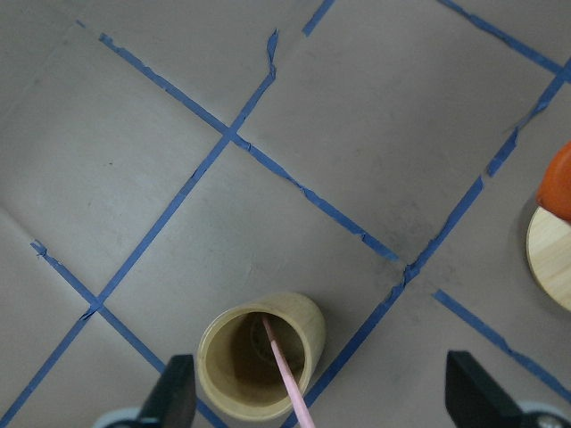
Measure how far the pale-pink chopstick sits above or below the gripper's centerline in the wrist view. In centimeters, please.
Down: 7.2 centimeters

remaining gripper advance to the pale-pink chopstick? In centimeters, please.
12.5 centimeters

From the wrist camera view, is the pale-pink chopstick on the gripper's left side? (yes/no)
Yes

